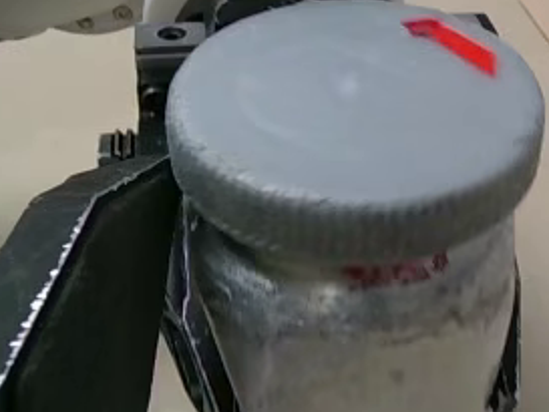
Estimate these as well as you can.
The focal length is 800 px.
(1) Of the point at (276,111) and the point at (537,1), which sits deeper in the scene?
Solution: point at (537,1)
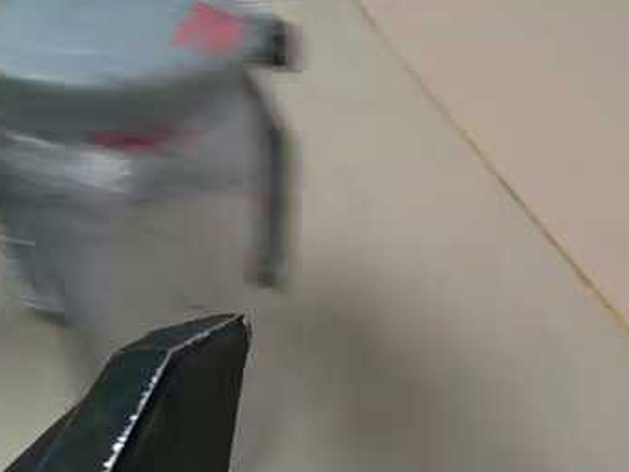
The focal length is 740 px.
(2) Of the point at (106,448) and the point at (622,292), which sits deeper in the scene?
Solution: point at (622,292)
